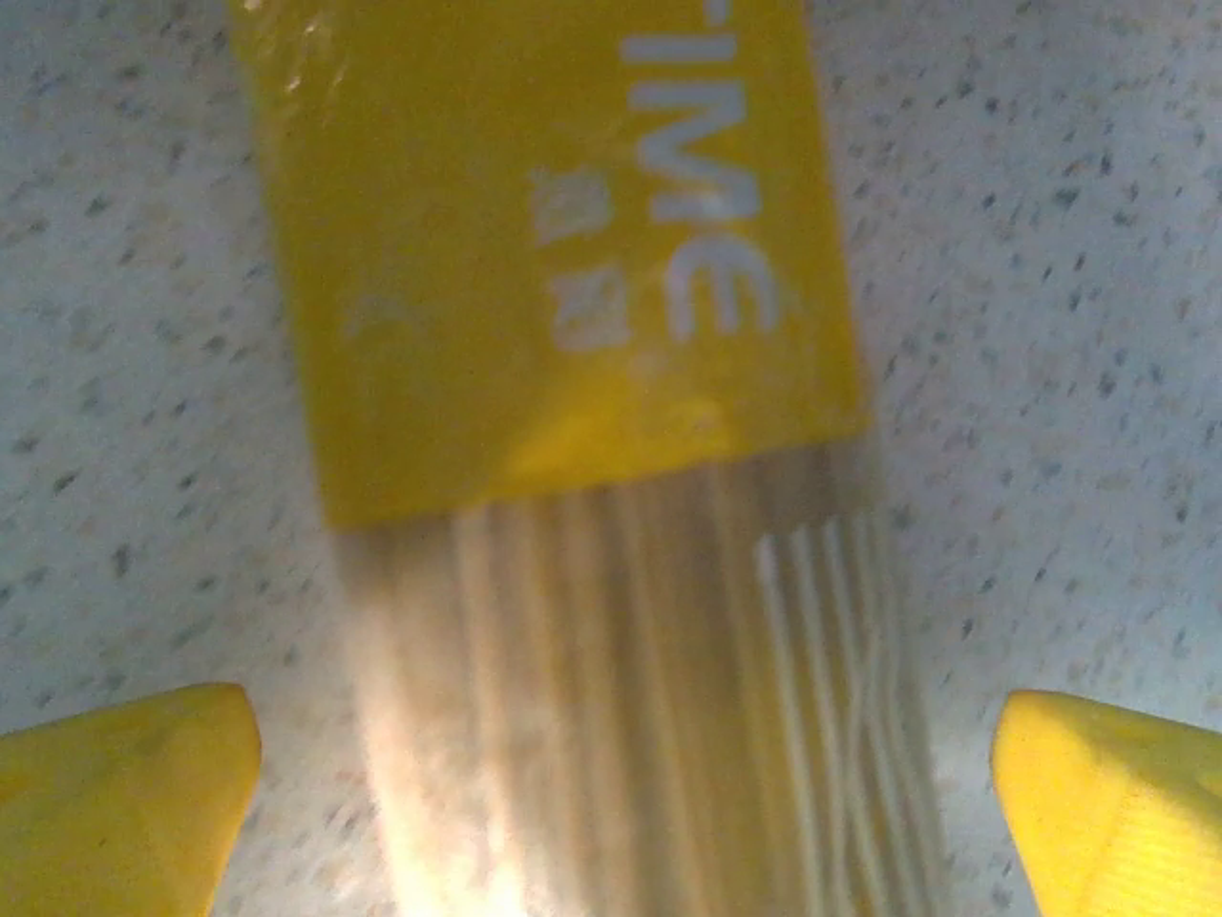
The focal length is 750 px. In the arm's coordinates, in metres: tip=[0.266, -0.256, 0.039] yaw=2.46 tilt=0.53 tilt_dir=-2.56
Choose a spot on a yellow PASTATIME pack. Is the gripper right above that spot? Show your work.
Yellow PASTATIME pack: pixel (562, 268)
Going straight down, the gripper lands at: (620, 730)
Gap right in the image ≈ -0.008 m
Gap up in the image ≈ 0.056 m
Image right, in the arm's axes = (cos(yaw), sin(yaw)) = (cos(2.46), sin(2.46)) = (-0.777, 0.630)
Image up, in the arm's axes = (-sin(yaw), cos(yaw)) = (-0.630, -0.777)
Move = gap right × image right + gap up × image up = -0.008 × (-0.777, 0.630) + 0.056 × (-0.630, -0.777) = (-0.029, -0.049) m
Target = tip + move = (0.266, -0.256) + (-0.029, -0.049) = (0.237, -0.305) m
Distance to move = √((-0.029)² + (-0.049)²) = 0.057 m
Lined up (within 0.02 m)? 0.057 ≥ 0.02, so no
